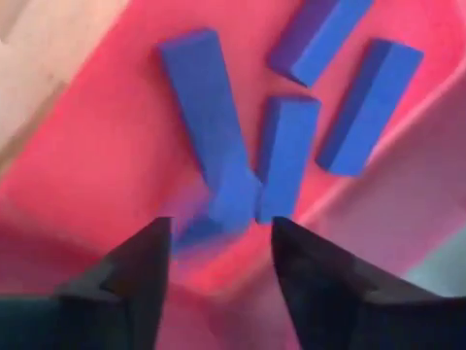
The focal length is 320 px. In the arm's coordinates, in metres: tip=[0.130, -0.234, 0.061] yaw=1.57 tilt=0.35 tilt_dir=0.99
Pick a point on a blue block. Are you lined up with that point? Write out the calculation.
Blue block: at (202, 126)
Going straight down, the gripper lands at: (174, 146)
Offset right in the picture ≈ 0.009 m
Offset up in the picture ≈ 0.017 m
Picture right, in the arm's axes = (cos(yaw), sin(yaw)) = (cos(1.57), sin(1.57)) = (0.001, 1.000)
Picture up, in the arm's axes = (-sin(yaw), cos(yaw)) = (-1.000, 0.001)
Move = offset right · picture right + offset up · picture up = 0.009 · (0.001, 1.000) + 0.017 · (-1.000, 0.001) = (-0.017, 0.009) m
New position = tip + move = (0.130, -0.234) + (-0.017, 0.009) = (0.113, -0.225) m
Distance to move = √((-0.017)² + 0.009²) = 0.019 m
Lined up (within 0.02 m)? 0.019 < 0.02, so yes
